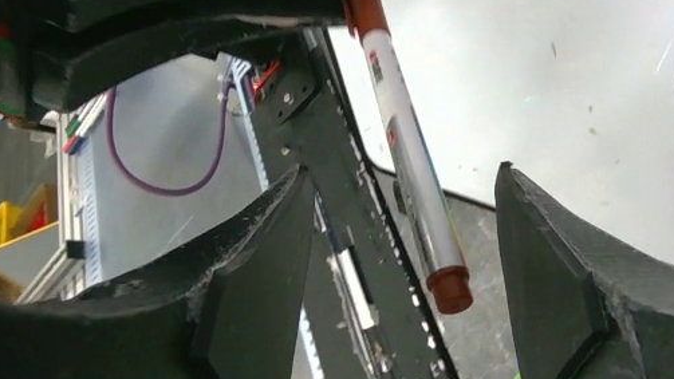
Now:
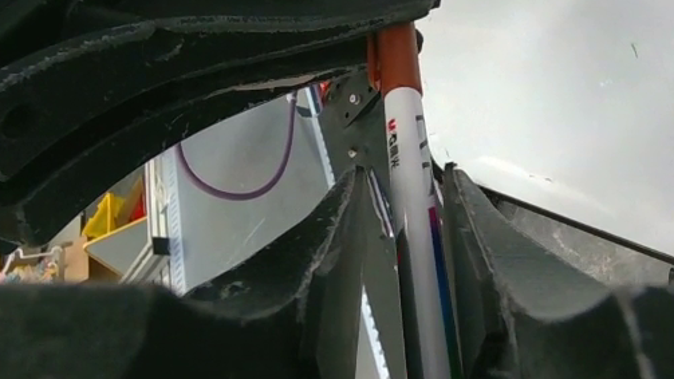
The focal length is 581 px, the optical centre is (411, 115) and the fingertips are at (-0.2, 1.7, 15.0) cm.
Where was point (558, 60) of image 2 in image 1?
[487, 60]
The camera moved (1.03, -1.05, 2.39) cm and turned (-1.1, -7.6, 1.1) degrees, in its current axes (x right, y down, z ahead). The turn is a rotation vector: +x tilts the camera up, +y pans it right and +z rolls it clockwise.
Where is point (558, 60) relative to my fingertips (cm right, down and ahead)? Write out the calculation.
In image 1: (487, 60)
Lens distortion: small
Corrected for the turn = (487, 60) rotated by (1.1, 7.6, -1.1) degrees = (566, 45)
Shift in y = 45 - 60 = -15 px
Pixels from centre = 45 - 115 = -70 px
Depth = (focal length * move down - pixels from centre * move ahead) / shift = (581 * (-1.05) - (-70) * 2.39) / (-15) = (-610.05 - (-167.3)) / (-15) = -442.75 / (-15) = 29.5 cm
Right of the camera = (x - centre x) * depth / focal length = (558 - 411) * 29.5 / 581 = 7.5 cm
Down from the camera = (y - centre y) * depth / focal length = (60 - 115) * 29.5 / 581 = -2.8 cm
Offset = (right, down, depth) - fingertips = (7.5, -2.8, 29.5) - (-0.2, 1.7, 15.0) = (7.7, -4.5, 14.5) cm
Would the fingertips close on that exact spot? no
